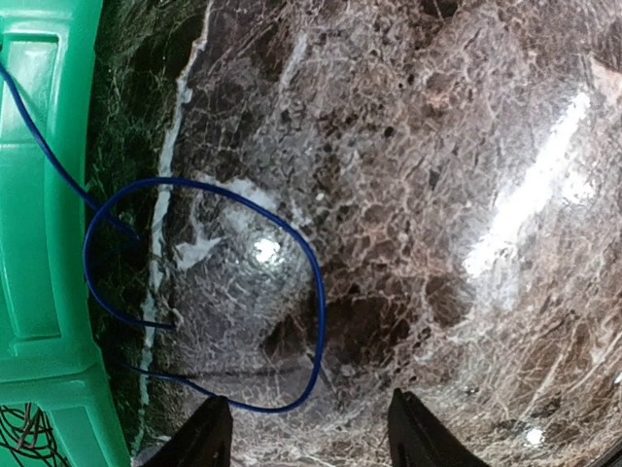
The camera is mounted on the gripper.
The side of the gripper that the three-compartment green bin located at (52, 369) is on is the left.
